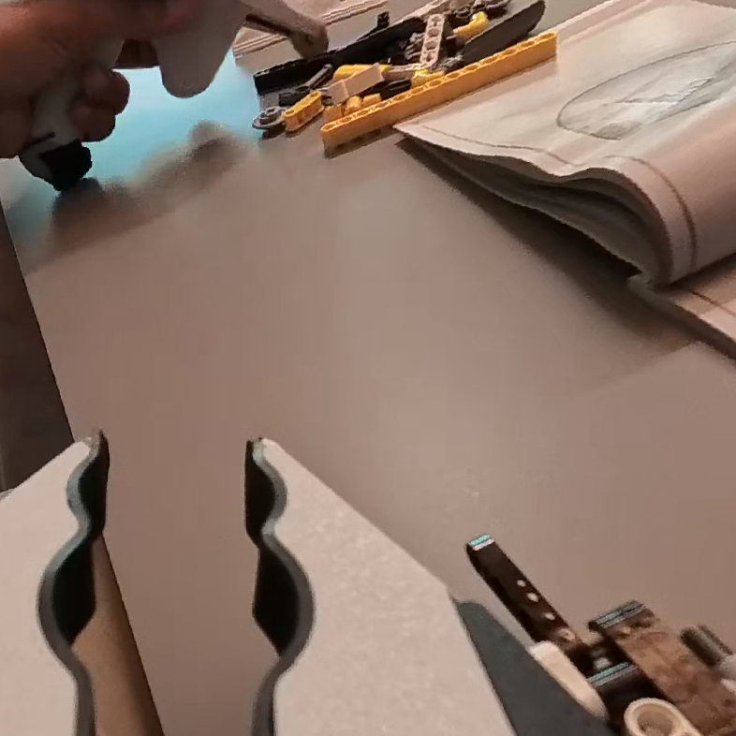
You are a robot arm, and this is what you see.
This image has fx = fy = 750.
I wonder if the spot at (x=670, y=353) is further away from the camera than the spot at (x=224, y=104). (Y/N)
N

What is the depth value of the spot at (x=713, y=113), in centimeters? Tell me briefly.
Maybe 25.9 cm.

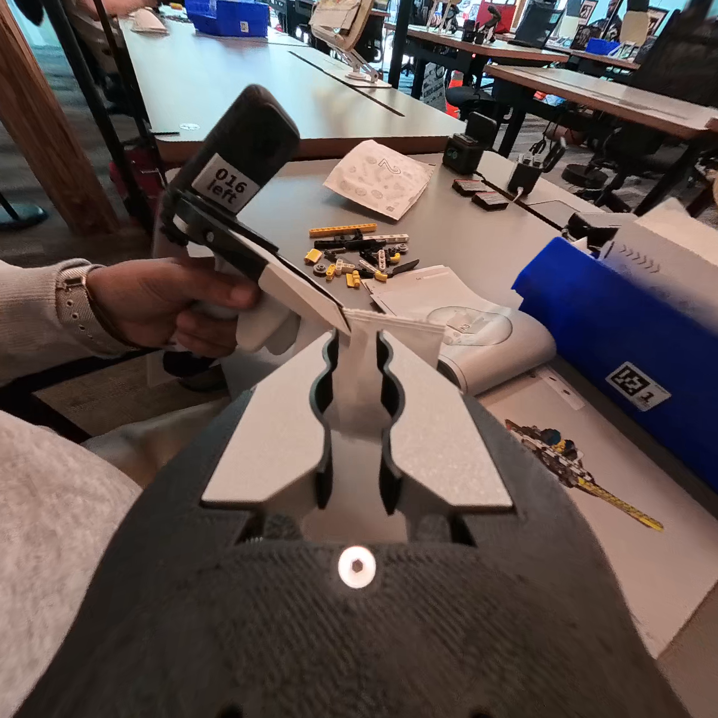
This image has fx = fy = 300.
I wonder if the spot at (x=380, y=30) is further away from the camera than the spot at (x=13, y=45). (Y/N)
Y

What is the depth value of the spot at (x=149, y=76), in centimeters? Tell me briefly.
Maybe 74.9 cm.

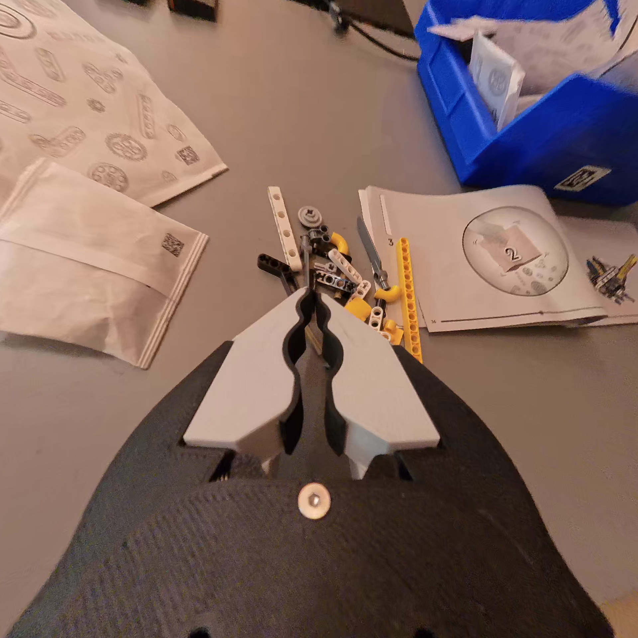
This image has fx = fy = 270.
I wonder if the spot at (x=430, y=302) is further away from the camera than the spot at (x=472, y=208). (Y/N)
N

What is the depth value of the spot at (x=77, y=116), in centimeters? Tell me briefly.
Maybe 15.7 cm.

